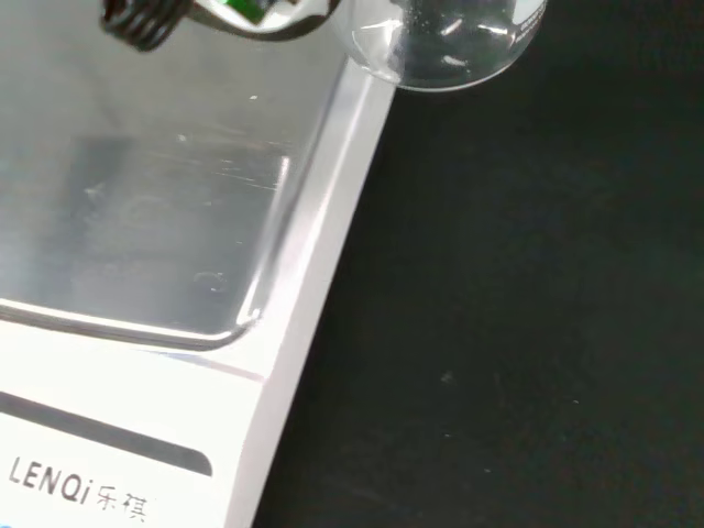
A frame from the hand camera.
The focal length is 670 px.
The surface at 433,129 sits 30 centimeters from the camera.
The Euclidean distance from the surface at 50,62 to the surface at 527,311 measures 24 centimeters.
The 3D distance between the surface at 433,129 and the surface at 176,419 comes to 17 centimeters.
